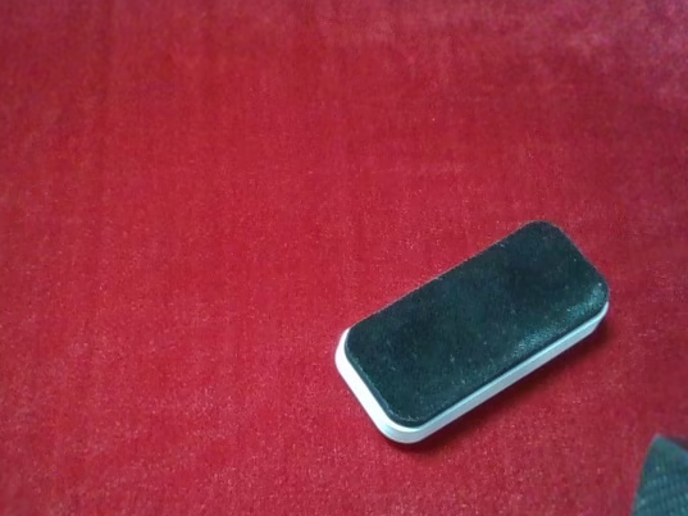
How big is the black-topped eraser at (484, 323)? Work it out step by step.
True size ≈ 12.8 cm
Edges: (359, 399), (588, 261)
Apparent size = √((588 - 359)² + (399 - 261)²) = 267 px
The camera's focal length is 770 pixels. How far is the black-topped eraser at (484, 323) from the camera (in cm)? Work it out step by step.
Distance from the camera = focal length × true size / apparent size = 770 × 12.8 / 267 = 36.9 cm
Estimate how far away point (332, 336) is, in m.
0.39
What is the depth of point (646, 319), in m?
0.39
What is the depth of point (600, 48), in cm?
46.5
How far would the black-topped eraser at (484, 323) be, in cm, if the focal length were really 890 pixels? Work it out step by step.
Distance from the camera = focal length × true size / apparent size = 890 × 12.8 / 267 = 42.7 cm
